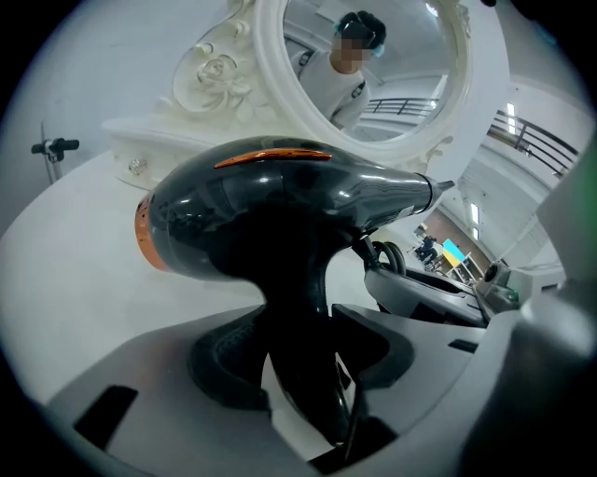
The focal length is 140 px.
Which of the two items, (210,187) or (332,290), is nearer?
(210,187)

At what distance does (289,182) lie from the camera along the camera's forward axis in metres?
0.073

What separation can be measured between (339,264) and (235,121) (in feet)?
1.040

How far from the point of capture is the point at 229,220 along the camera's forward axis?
0.071 meters

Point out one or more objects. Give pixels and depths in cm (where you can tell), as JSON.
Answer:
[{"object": "hair dryer", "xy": [270, 214], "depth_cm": 7.5}, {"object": "mirror", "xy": [270, 92]}]

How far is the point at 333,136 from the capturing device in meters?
0.234

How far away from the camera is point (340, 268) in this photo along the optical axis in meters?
0.237

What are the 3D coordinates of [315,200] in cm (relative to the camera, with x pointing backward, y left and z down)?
(-7.7, -0.9, -2.0)

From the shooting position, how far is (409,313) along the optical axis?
78 millimetres

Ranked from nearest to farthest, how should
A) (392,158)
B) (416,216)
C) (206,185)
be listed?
(206,185), (392,158), (416,216)

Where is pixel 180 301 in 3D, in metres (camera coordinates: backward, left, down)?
(-0.097, 0.107, 0.059)

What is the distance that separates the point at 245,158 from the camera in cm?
6.8

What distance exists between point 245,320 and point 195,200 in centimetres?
7.6

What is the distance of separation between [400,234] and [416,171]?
0.203 meters

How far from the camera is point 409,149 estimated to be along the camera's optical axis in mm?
273

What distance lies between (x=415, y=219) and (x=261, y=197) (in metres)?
0.688

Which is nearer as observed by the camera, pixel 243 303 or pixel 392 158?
pixel 243 303

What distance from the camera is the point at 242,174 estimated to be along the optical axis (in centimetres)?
6.9
